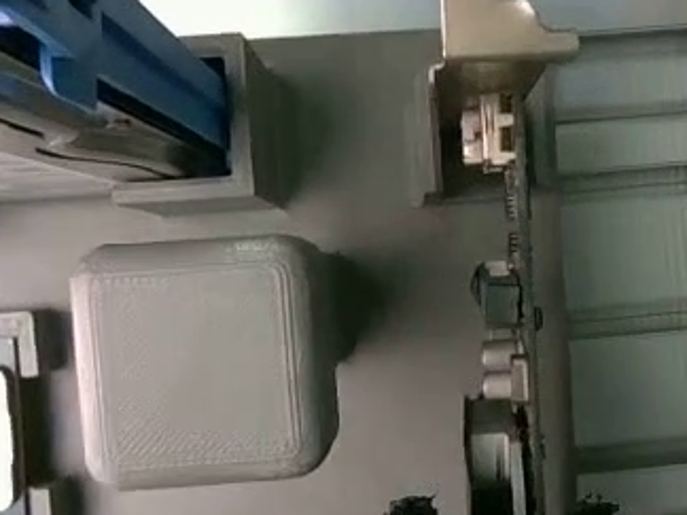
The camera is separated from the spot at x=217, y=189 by 20.1 centimeters.
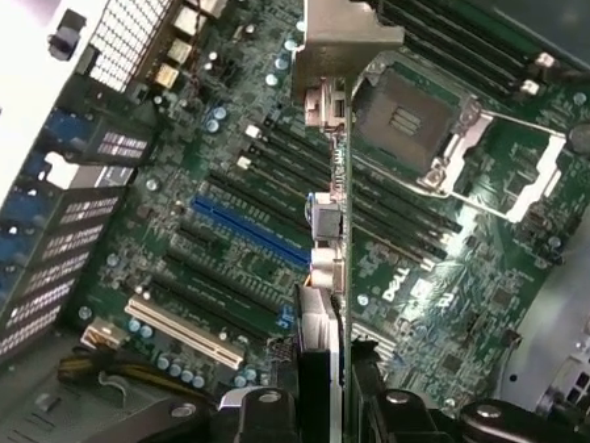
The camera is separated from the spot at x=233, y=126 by 34.9 centimeters.
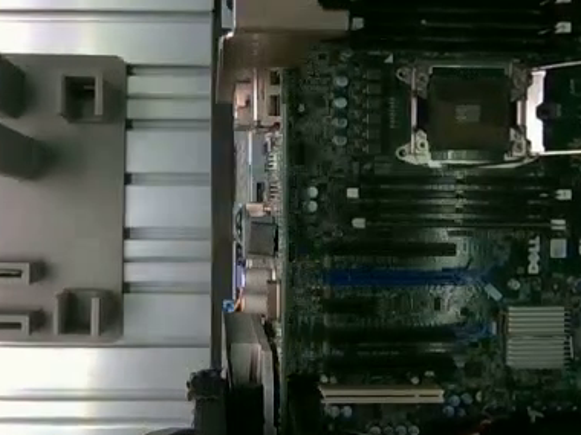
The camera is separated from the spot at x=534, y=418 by 44.4 centimeters.
